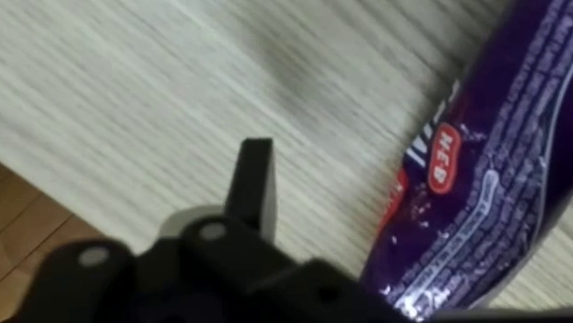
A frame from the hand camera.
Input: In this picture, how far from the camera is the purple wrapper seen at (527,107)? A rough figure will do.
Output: About 0.14 metres
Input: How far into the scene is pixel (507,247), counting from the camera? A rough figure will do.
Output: About 0.15 metres
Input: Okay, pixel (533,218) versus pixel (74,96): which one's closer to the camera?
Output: Pixel (533,218)
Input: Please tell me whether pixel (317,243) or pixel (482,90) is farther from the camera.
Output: Pixel (317,243)
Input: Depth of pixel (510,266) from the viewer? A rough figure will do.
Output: About 0.16 metres
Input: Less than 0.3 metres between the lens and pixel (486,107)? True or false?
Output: True
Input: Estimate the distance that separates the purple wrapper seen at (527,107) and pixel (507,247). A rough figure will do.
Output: About 0.03 metres
